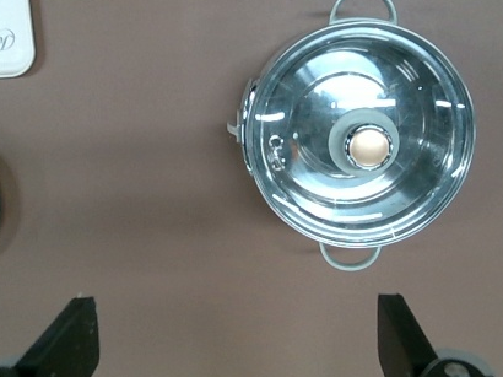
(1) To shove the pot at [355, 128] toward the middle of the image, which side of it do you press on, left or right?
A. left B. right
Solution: B. right
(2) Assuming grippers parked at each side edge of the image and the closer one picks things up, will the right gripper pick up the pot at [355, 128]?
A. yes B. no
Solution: A. yes
